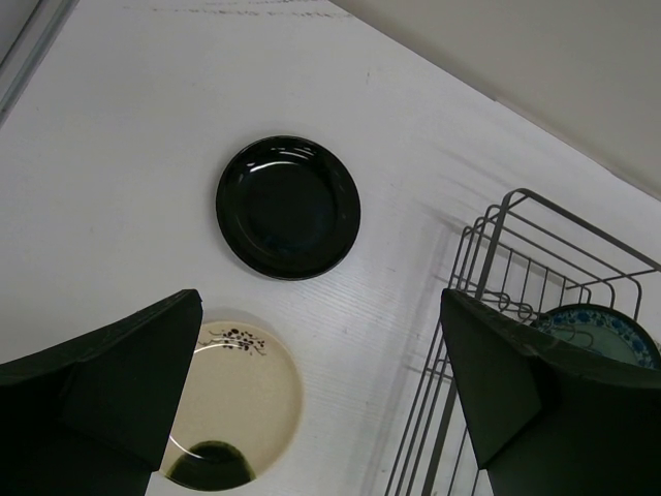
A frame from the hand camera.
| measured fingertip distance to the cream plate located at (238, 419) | 286 mm |
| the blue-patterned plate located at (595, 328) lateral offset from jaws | 296 mm right |
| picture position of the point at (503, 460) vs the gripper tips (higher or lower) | lower |
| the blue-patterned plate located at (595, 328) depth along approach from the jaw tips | 132 mm |
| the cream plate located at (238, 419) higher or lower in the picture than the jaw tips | lower |
